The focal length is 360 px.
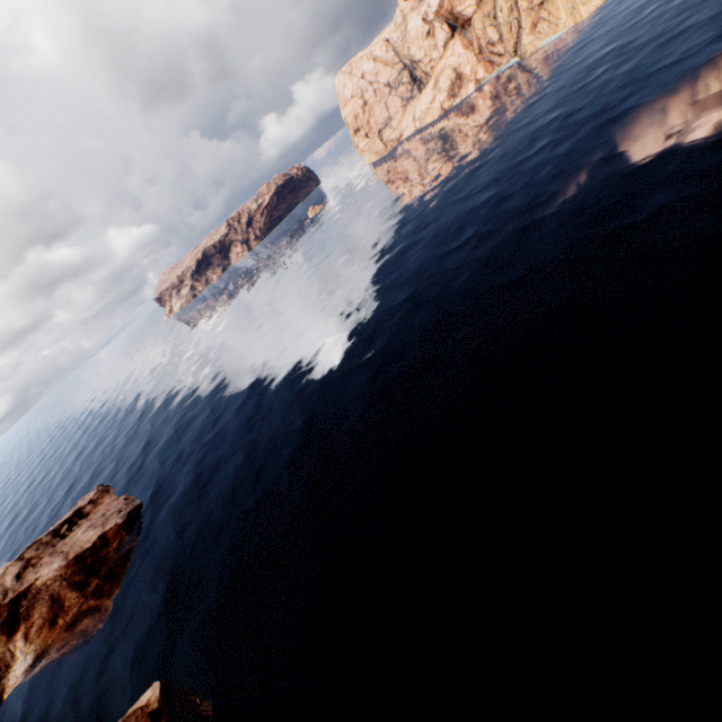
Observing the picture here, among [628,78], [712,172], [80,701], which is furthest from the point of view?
[628,78]

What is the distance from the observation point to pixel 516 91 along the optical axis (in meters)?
78.7

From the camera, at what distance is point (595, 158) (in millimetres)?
40844

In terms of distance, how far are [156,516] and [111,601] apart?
9.45m

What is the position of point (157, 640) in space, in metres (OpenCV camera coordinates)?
(-17.34, 23.78, 30.75)

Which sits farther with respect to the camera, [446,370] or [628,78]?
[628,78]

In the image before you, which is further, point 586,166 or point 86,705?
point 586,166

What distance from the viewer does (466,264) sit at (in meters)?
42.0

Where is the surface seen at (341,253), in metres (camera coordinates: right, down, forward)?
(-4.13, -22.51, 75.44)

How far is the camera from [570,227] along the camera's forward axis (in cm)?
3509

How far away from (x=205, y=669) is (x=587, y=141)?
65.6m

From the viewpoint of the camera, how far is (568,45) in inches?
3100

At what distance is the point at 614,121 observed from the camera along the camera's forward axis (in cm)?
4406

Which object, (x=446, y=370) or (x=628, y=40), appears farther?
(x=628, y=40)

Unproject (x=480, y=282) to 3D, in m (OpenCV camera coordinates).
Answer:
(12.50, -8.23, 37.91)

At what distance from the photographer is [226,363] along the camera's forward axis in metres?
71.4

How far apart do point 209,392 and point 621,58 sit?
285 feet

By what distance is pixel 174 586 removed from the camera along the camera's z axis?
34250 mm

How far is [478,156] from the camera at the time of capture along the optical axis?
2552 inches

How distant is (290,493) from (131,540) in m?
27.5

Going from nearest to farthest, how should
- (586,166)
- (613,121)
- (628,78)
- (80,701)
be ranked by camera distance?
(80,701), (586,166), (613,121), (628,78)

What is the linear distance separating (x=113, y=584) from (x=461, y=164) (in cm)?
8241

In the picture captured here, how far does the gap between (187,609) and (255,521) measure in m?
8.59
